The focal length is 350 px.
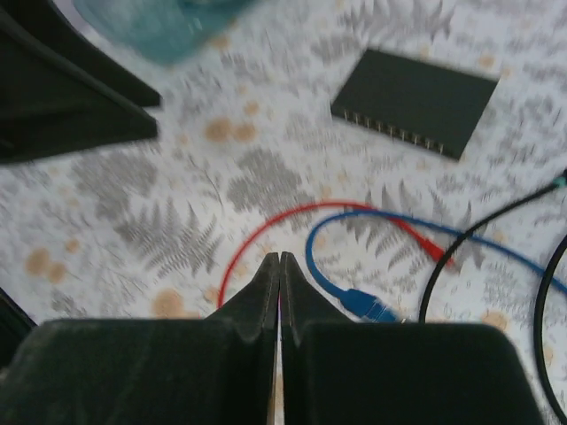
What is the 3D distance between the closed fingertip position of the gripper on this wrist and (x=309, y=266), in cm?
23.2

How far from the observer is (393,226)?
37.2cm

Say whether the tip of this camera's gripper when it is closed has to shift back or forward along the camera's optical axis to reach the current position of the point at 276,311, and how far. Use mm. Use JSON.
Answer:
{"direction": "back", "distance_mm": 62}

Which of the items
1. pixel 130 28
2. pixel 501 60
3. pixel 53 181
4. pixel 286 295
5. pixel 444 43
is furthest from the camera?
pixel 130 28

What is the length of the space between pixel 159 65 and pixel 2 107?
431 millimetres

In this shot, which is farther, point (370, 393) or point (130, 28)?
point (130, 28)

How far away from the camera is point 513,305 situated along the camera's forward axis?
0.320 meters

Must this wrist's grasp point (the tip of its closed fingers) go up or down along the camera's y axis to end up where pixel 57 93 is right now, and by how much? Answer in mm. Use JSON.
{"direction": "up", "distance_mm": 81}

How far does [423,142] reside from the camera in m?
0.381

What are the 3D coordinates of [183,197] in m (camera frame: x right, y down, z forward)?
(-0.129, -0.025, 0.449)

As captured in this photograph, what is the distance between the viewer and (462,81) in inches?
15.22

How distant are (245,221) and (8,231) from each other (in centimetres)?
36.7

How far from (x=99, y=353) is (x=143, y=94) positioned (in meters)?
0.282

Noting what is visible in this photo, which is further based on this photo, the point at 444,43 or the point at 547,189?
the point at 444,43

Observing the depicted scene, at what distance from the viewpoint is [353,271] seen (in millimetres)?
366

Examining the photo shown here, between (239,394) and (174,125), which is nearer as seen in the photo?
(239,394)

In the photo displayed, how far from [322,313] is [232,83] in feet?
1.558

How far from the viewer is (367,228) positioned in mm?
378

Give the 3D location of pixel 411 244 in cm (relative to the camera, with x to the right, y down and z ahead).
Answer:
(13.3, 3.0, 36.1)

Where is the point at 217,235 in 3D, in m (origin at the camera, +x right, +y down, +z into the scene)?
(-0.079, 0.023, 0.418)

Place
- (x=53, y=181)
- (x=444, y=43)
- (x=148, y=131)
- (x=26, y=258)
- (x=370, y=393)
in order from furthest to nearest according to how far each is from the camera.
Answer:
(x=53, y=181) → (x=26, y=258) → (x=444, y=43) → (x=148, y=131) → (x=370, y=393)

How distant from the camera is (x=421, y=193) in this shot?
37.8 cm

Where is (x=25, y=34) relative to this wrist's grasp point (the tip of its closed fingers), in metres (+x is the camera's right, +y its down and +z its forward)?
(-0.116, -0.102, 0.007)

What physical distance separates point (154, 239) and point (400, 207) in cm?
29.7

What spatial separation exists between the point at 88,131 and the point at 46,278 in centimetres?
36.5

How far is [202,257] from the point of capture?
1.354 ft

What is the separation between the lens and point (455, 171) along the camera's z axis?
0.377 metres
